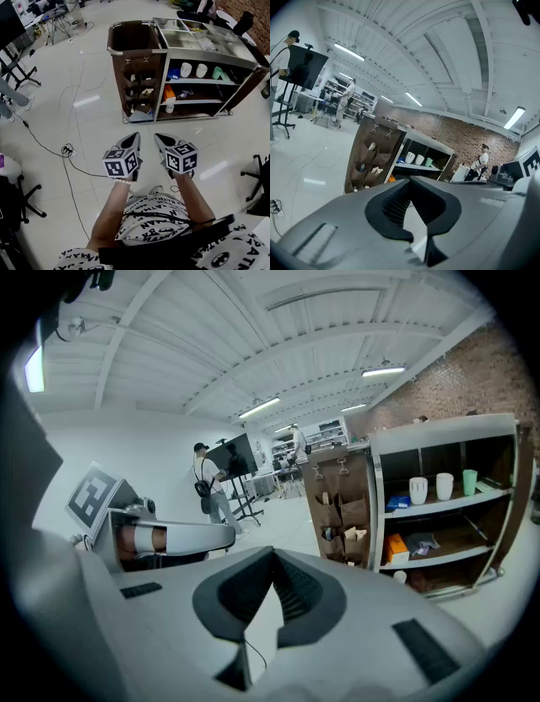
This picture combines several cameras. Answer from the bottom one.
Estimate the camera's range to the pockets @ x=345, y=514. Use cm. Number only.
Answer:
45.7
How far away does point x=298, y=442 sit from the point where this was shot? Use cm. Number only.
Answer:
291.5
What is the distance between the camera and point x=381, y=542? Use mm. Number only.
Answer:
393
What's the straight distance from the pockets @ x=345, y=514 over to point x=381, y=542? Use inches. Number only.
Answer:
8.1
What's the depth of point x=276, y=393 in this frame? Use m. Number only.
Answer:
3.012
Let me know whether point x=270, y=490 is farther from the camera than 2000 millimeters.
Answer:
Yes
